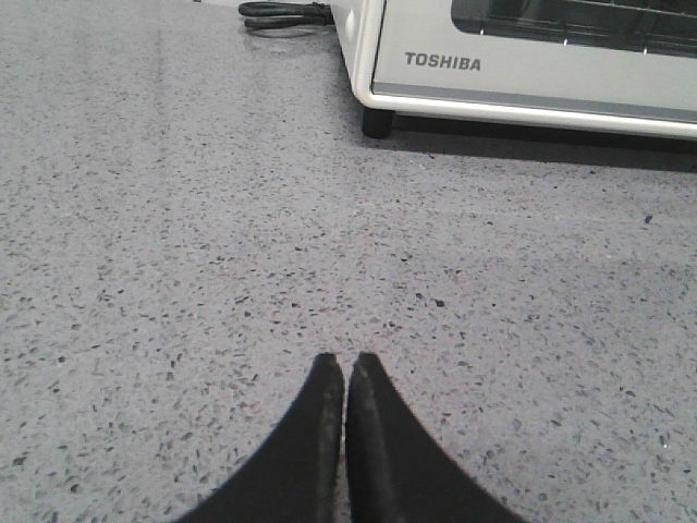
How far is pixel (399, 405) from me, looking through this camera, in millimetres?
89 mm
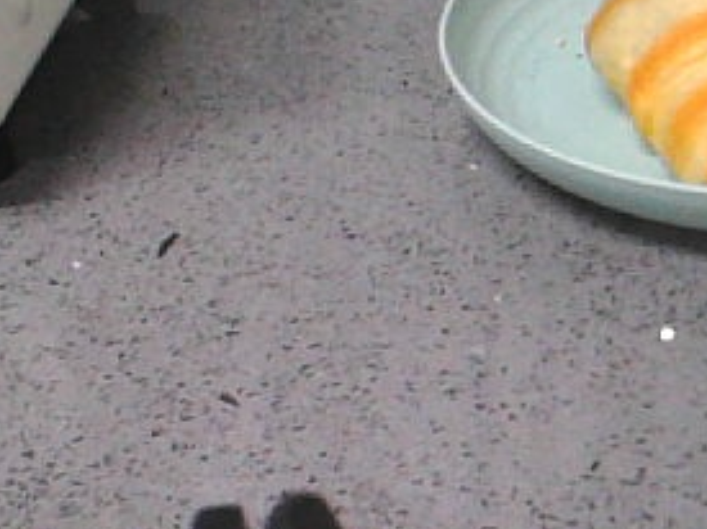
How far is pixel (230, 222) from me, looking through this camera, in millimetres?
369 mm
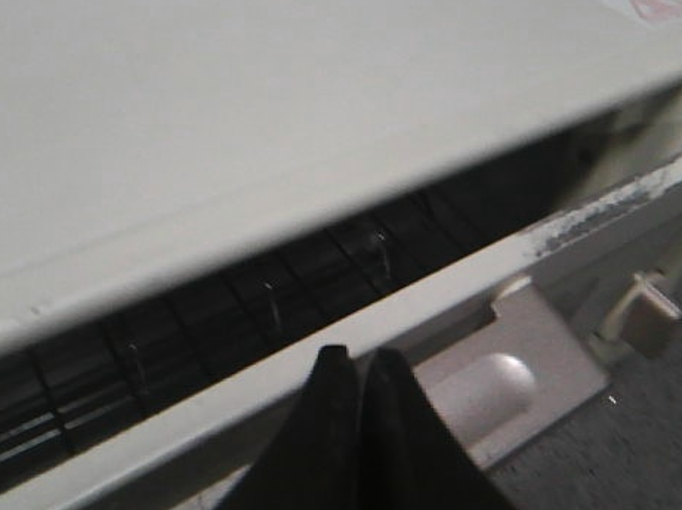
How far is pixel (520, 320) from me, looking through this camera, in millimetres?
177 mm
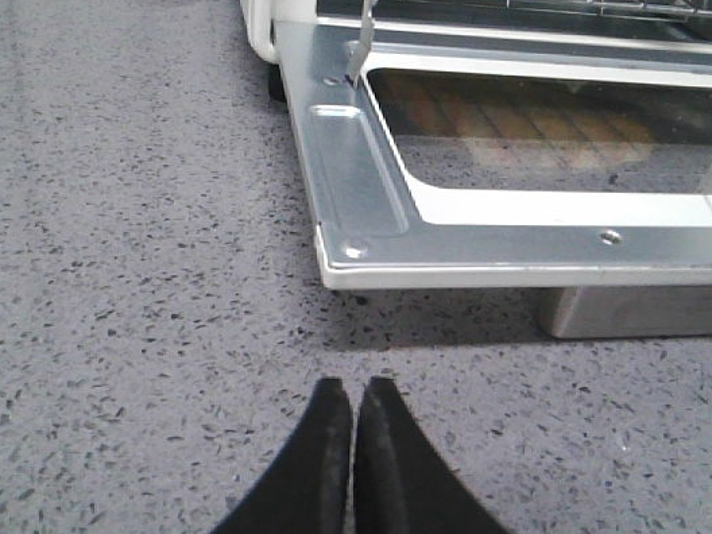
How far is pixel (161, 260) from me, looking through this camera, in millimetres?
206 mm
